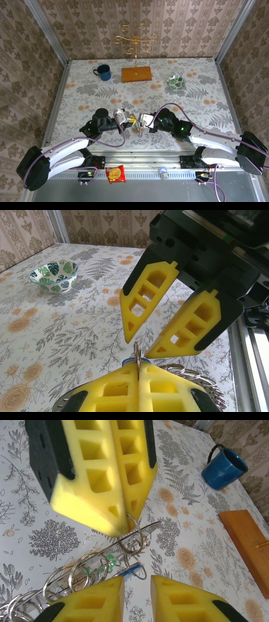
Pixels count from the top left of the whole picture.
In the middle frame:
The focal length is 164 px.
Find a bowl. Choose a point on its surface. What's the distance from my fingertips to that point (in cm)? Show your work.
Where the fingertips would meet: at (139, 371), depth ~ 9.4 cm
Bowl: at (55, 274), depth ~ 47.4 cm
Forward = object depth - fingertip depth = 47.4 - 9.4 = 38.0 cm
Right of the fingertips ~ -23.7 cm
Down from the fingertips ~ -14.0 cm
Total distance = sqrt(forward**2 + right**2 + down**2) = sqrt(38.0**2 + (-23.7)**2 + (-14.0)**2) = 46.9 cm
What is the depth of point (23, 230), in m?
0.622
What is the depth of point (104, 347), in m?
0.303
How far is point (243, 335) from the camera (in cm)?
30.9
